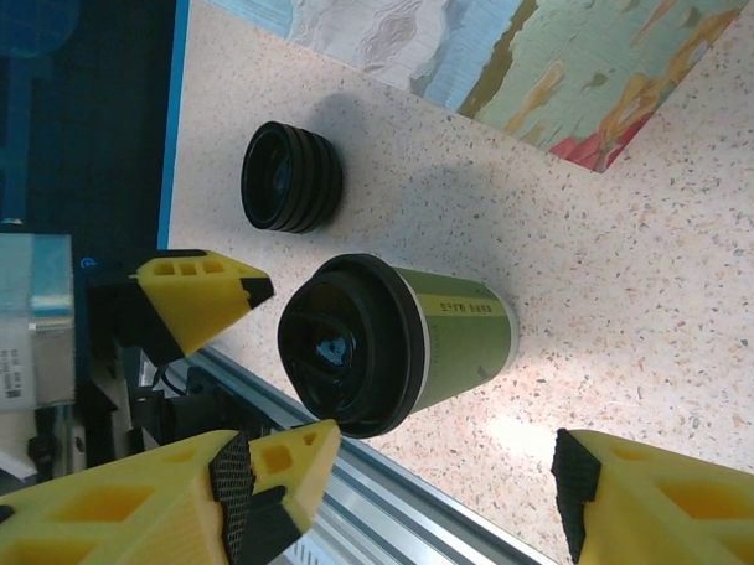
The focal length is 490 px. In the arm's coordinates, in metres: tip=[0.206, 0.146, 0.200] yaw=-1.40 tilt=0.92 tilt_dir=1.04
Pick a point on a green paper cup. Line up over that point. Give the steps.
Green paper cup: pixel (382, 341)
Going straight down, the gripper lands at: (690, 366)
Gap right in the picture ≈ -0.087 m
Gap up in the picture ≈ 0.016 m
Picture right, in the arm's axes = (cos(yaw), sin(yaw)) = (cos(-1.40), sin(-1.40)) = (0.170, -0.985)
Picture up, in the arm's axes = (-sin(yaw), cos(yaw)) = (0.985, 0.170)
Move = gap right × picture right + gap up × picture up = -0.087 × (0.170, -0.985) + 0.016 × (0.985, 0.170) = (0.001, 0.088) m
Goal = tip + move = (0.206, 0.146) + (0.001, 0.088) = (0.207, 0.234) m
Length of the move = √(0.001² + 0.088²) = 0.088 m
Lined up already (within 0.02 m)? 0.088 ≥ 0.02, so no
